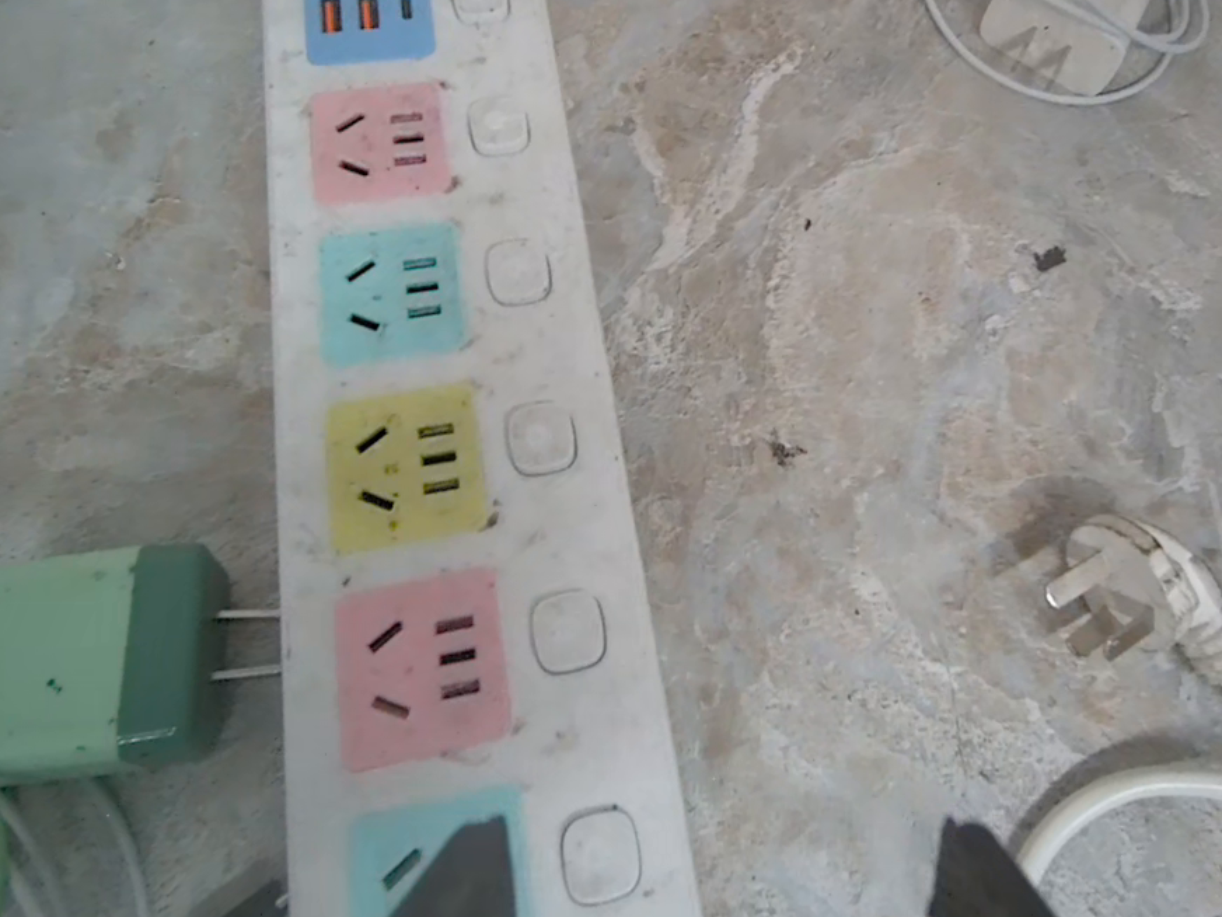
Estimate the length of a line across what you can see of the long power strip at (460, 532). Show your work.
True size ≈ 7.7 cm
Edges: (277, 564), (631, 504)
Apparent size = √((631 - 277)² + (564 - 504)²) = 359 px
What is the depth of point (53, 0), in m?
0.291
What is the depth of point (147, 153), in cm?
27.4
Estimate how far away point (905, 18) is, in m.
0.330
